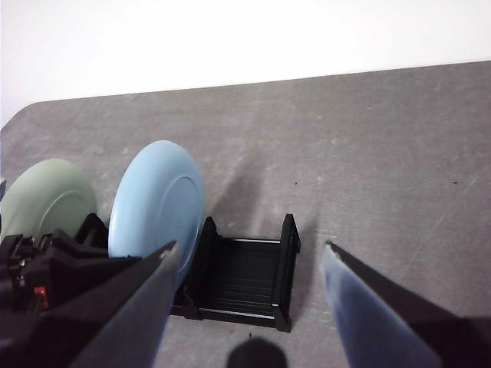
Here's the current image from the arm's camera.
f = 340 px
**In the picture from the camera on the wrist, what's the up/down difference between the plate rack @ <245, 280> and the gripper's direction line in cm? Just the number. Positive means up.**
-21.6

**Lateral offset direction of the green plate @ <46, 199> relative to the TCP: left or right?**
left

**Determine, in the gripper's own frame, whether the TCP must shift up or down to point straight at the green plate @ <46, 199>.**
down

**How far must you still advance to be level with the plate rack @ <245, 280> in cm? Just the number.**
26.8

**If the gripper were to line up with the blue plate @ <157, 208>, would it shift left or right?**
left

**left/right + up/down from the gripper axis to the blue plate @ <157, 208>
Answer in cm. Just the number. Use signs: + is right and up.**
[-8.7, -6.6]

